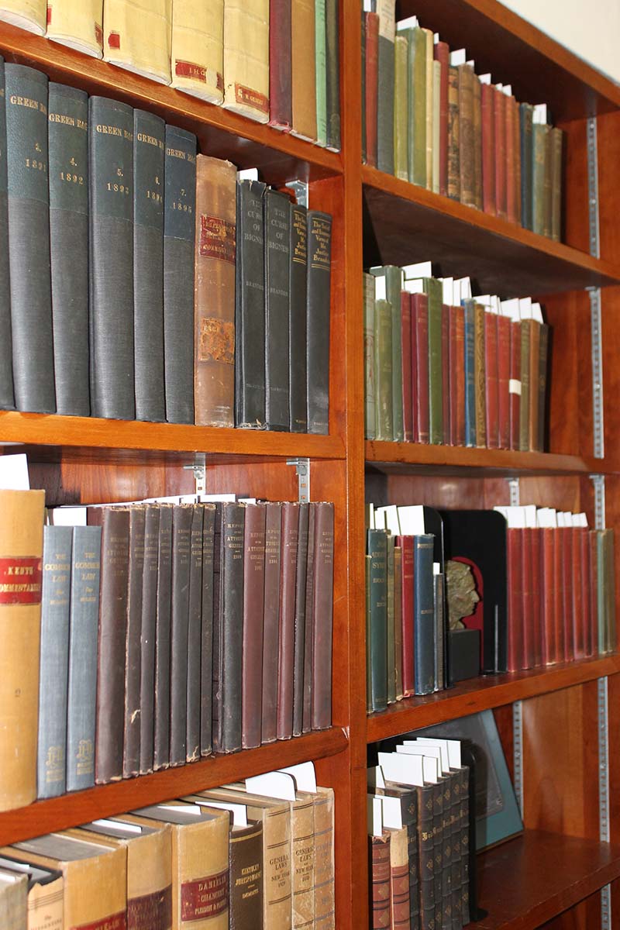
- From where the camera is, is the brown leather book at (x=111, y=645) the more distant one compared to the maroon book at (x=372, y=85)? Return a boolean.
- false
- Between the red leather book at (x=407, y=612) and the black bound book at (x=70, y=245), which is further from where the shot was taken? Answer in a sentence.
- Of the black bound book at (x=70, y=245) and the red leather book at (x=407, y=612), the one farther from the camera is the red leather book.
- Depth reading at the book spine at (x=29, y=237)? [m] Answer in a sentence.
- From the lens, the book spine at (x=29, y=237) is about 1.18 metres away.
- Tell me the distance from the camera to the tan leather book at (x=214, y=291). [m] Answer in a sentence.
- The camera is separated from the tan leather book at (x=214, y=291) by 1.33 metres.
